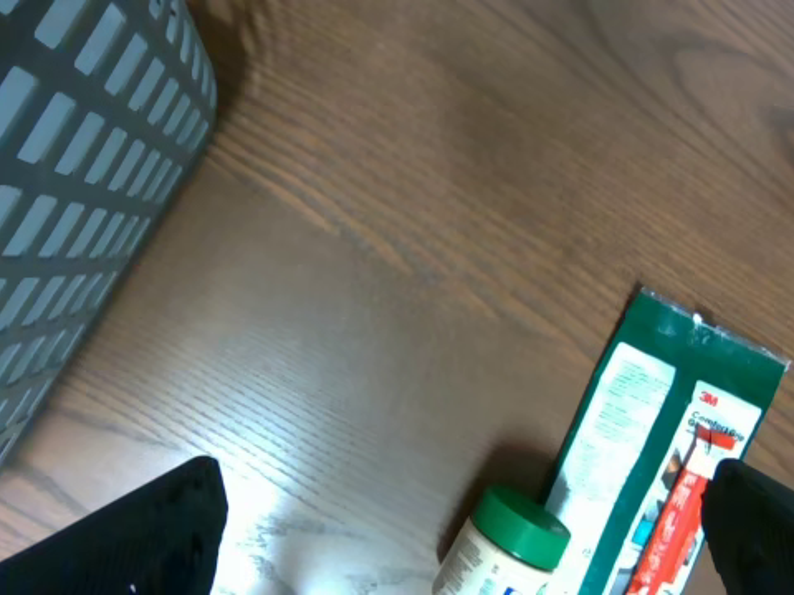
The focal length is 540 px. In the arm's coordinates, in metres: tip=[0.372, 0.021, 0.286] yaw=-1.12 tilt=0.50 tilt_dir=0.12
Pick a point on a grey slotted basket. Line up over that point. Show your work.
Grey slotted basket: pixel (71, 88)
Spot straight below the gripper: (386, 350)
Offset right in the picture: about -0.119 m
Offset up in the picture: about 0.108 m
Picture right, in the arm's axes = (cos(yaw), sin(yaw)) = (cos(-1.12), sin(-1.12)) = (0.436, -0.900)
Picture up, in the arm's axes = (-sin(yaw), cos(yaw)) = (0.900, 0.436)
Move = offset right * picture right + offset up * picture up = -0.119 * (0.436, -0.900) + 0.108 * (0.900, 0.436) = (0.045, 0.154) m
Goal = tip + move = (0.372, 0.021) + (0.045, 0.154) = (0.417, 0.175) m
Distance to move = sqrt(0.045^2 + 0.154^2) = 0.160 m
Lined up before moving (within 0.02 m)? 0.160 >= 0.02, so no
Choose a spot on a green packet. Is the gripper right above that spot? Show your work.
Green packet: pixel (685, 380)
Spot straight below the gripper: (386, 350)
Offset right in the picture: about 0.227 m
Offset up in the picture: about -0.023 m
Picture right, in the arm's axes = (cos(yaw), sin(yaw)) = (cos(-1.12), sin(-1.12)) = (0.436, -0.900)
Picture up, in the arm's axes = (-sin(yaw), cos(yaw)) = (0.900, 0.436)
Move = offset right * picture right + offset up * picture up = 0.227 * (0.436, -0.900) + (-0.023) * (0.900, 0.436) = (0.078, -0.214) m
Goal = tip + move = (0.372, 0.021) + (0.078, -0.214) = (0.450, -0.193) m
Distance to move = sqrt(0.078^2 + (-0.214)^2) = 0.228 m
Lined up (within 0.02 m)? 0.228 >= 0.02, so no
